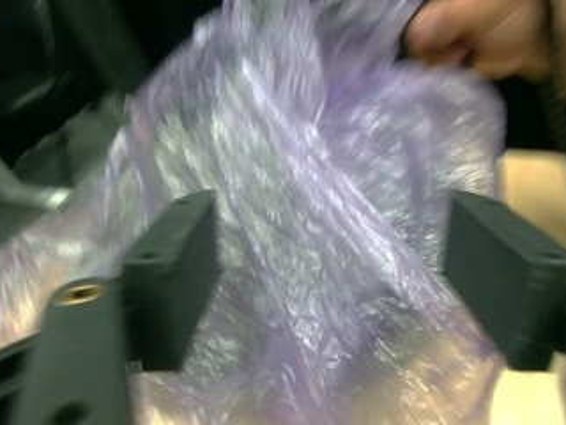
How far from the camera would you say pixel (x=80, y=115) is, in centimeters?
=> 249
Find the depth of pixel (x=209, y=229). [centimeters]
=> 11
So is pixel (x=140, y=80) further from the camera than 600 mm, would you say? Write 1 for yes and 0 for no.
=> 1
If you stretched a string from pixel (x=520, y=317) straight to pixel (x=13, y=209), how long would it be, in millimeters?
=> 2206
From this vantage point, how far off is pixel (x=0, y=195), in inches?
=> 76
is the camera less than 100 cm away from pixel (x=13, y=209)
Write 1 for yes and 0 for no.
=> 0
